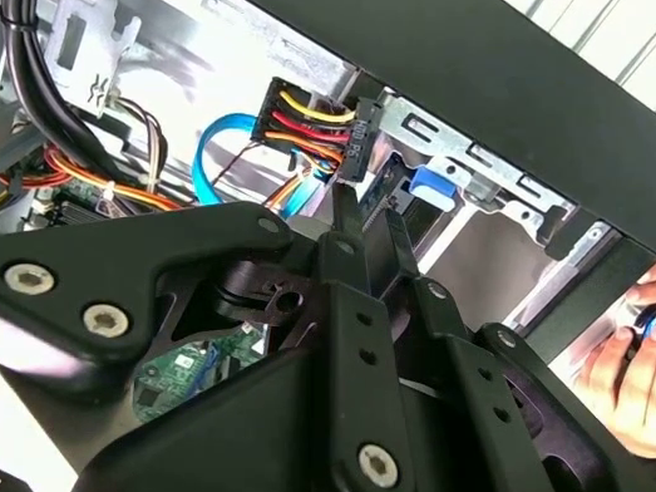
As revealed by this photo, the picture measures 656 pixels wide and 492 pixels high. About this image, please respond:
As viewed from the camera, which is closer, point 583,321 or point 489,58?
point 489,58

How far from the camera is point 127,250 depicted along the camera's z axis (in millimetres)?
85

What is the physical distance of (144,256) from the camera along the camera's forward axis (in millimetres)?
85

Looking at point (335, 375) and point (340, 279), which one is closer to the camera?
point (335, 375)

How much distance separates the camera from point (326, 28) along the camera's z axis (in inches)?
5.57

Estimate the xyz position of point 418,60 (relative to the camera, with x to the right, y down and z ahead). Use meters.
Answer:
(0.026, -0.054, 0.146)

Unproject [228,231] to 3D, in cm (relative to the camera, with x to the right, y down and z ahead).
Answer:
(-2.1, -0.3, 10.4)

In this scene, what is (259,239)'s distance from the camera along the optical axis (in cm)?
10.9

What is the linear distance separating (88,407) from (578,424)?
0.091 meters

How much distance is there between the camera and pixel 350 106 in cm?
15.5

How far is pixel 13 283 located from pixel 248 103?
0.270 metres

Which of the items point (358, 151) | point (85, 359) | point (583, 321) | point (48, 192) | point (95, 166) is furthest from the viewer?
point (48, 192)

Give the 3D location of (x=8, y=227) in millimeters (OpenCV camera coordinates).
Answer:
(-231, -13, 353)

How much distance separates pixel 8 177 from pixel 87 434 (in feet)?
0.888

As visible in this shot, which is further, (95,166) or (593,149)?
(95,166)

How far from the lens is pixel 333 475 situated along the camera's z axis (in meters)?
0.061

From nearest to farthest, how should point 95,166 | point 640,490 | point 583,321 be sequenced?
point 640,490
point 583,321
point 95,166

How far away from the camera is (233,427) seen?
0.221ft

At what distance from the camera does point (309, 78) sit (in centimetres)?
15.2

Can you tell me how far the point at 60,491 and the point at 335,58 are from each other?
128 mm

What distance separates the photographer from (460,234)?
1.025 ft

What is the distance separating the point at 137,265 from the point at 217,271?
0.084 ft
